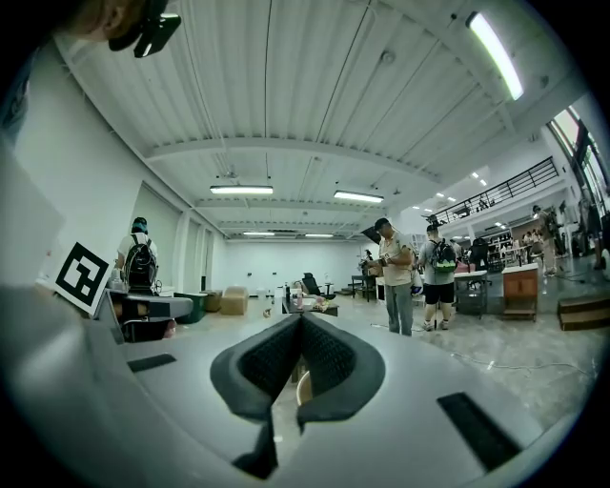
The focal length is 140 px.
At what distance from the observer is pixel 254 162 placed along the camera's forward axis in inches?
85.16

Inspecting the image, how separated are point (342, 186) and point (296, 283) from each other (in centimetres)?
263.0

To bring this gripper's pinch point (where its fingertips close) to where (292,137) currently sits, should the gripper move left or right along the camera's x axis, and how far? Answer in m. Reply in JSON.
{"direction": "left", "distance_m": 0.139}

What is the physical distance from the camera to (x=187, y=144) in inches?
58.40

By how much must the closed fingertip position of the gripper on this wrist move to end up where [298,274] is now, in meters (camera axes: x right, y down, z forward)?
(-0.137, 1.148, 5.193)

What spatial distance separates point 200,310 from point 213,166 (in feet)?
9.662

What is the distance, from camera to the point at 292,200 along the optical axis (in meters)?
3.575

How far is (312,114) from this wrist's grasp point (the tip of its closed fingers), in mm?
2045

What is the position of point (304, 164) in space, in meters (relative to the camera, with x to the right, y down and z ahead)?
(0.033, -1.330, 2.297)

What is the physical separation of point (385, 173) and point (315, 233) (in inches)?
129.77

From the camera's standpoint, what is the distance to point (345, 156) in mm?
1870

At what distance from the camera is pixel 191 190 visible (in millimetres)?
2678

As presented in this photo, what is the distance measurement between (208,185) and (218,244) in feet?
9.485

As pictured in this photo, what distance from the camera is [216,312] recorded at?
3.286 m

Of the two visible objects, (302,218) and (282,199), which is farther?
(302,218)

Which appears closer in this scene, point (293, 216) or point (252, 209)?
point (252, 209)

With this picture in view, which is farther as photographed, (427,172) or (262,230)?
(262,230)

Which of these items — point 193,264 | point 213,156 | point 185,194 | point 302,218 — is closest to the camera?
point 213,156

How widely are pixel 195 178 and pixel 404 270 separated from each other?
147.16 inches

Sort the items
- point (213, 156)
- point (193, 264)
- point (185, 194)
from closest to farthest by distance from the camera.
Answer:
point (213, 156) → point (185, 194) → point (193, 264)

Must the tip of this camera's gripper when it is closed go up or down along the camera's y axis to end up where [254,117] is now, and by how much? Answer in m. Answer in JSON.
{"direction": "up", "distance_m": 1.563}

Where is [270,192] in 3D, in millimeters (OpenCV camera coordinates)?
(-596, -918, 2537)

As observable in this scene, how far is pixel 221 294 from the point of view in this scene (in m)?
3.648

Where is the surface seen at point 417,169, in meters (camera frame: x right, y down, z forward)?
(2.087, -1.318, 2.034)

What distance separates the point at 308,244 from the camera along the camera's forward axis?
554.8 centimetres

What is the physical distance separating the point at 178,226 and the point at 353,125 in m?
4.193

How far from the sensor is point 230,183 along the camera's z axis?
266.6 cm
